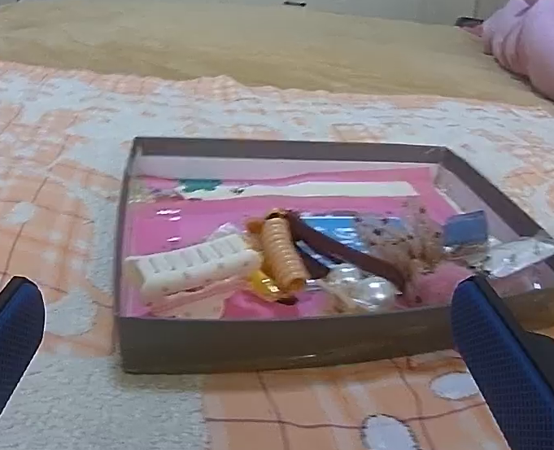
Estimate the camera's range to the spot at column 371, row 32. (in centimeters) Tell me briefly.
139.6 centimetres.

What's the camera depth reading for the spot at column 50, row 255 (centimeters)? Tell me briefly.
Approximately 31.1 centimetres.

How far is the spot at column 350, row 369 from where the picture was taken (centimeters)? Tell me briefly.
Estimated at 26.6 centimetres.

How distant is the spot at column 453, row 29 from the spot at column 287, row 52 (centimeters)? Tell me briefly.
Around 118.2 centimetres, point to point.

